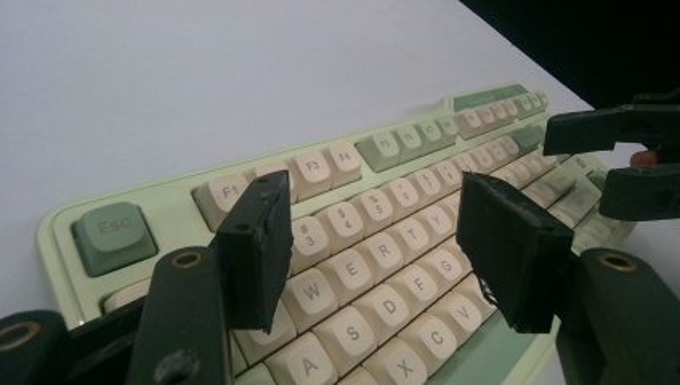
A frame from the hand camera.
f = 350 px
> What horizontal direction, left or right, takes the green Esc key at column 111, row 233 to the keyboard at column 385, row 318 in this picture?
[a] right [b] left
a
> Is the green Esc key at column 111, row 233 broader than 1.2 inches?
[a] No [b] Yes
a
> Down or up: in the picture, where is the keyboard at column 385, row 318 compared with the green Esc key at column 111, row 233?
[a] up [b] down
b
